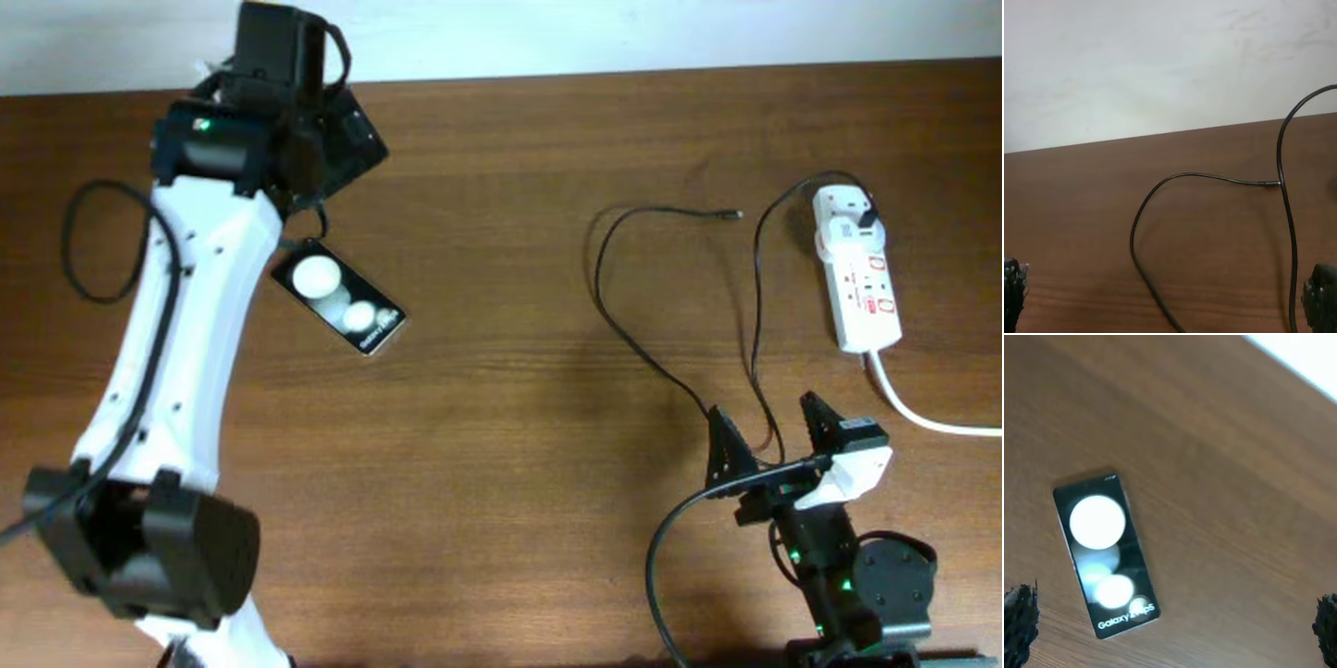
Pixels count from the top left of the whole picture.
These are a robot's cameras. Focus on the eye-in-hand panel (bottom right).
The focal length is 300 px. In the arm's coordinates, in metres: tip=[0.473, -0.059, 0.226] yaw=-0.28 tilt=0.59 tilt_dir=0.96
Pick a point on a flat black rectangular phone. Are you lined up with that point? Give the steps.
Flat black rectangular phone: at (1105, 554)
Spot straight below the gripper: (1135, 554)
Gap right in the image ~ -0.030 m
Gap up in the image ~ 0.000 m
Image right, in the arm's axes = (cos(yaw), sin(yaw)) = (cos(-0.28), sin(-0.28)) = (0.961, -0.276)
Image up, in the arm's axes = (-sin(yaw), cos(yaw)) = (0.276, 0.961)
Move = gap right * image right + gap up * image up = -0.030 * (0.961, -0.276) + 0.000 * (0.276, 0.961) = (-0.029, 0.008) m
New position = tip + move = (0.473, -0.059) + (-0.029, 0.008) = (0.444, -0.051) m
Length of the move = sqrt((-0.029)**2 + 0.008**2) = 0.030 m
Lined up (within 0.02 m)? 0.030 >= 0.02, so no
